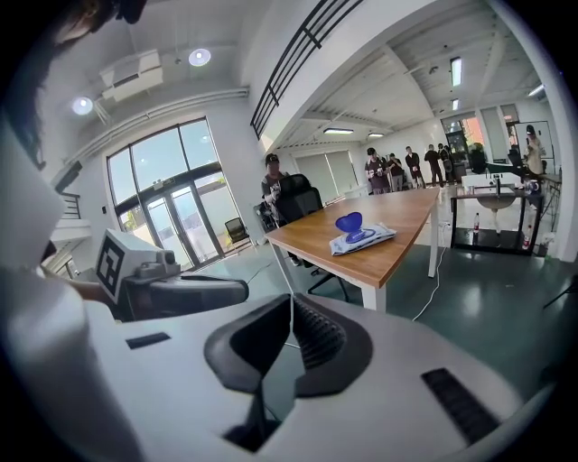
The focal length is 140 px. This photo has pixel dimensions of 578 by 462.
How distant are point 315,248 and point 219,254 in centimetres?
418.8

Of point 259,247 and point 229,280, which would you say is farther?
point 259,247

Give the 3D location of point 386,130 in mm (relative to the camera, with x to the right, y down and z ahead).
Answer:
(3663, -3658, 3816)

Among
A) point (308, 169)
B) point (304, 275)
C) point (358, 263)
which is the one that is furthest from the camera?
point (308, 169)

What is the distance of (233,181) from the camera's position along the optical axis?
3751 mm

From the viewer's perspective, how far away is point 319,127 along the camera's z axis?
326.5 cm

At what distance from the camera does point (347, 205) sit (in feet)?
3.64

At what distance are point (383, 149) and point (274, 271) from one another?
622.0 centimetres

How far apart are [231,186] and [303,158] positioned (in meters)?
2.76

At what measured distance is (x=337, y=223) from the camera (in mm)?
532

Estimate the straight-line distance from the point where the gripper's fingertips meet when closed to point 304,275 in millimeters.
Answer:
1740

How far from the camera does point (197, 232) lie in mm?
3702

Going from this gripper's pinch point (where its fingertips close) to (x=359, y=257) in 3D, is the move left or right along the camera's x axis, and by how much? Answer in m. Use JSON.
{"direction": "right", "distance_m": 0.215}

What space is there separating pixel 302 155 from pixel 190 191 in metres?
3.96

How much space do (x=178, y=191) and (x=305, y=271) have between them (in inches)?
167.97

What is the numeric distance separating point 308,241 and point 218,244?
13.348 feet

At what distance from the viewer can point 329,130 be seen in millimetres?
3018

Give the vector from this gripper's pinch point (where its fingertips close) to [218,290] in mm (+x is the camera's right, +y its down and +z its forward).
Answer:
(-60, 6, 7)

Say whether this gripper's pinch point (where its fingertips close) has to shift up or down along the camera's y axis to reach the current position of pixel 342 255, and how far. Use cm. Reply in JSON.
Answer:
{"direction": "down", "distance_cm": 3.9}

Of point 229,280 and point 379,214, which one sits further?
point 379,214

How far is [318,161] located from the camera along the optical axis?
16.070 ft

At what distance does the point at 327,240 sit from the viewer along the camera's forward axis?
0.58m

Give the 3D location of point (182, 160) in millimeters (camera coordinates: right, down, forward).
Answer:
(-3260, -2061, 3282)

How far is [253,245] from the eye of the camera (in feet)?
13.52

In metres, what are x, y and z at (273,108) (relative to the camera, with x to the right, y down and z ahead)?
(-0.399, -2.903, 2.690)

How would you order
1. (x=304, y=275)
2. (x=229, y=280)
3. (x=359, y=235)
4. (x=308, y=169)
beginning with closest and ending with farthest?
(x=229, y=280), (x=359, y=235), (x=304, y=275), (x=308, y=169)
